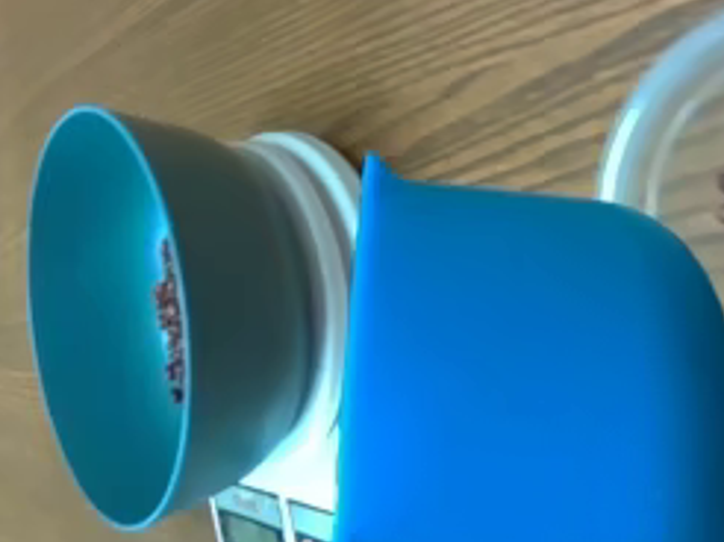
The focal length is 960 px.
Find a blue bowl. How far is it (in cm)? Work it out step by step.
Position in the image: (216, 434)
Opposite edges: (170, 128), (170, 511)
Size in pixels = 511 - 128 = 383 px
Real size: about 13.7 cm
Depth = focal length * real size / size in pixels = 960 * 13.7 / 383 = 34.3 cm
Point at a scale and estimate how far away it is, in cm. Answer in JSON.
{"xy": [275, 514], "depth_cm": 45.1}
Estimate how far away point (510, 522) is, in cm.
9.8
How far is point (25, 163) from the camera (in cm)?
74.7
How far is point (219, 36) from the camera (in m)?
0.484
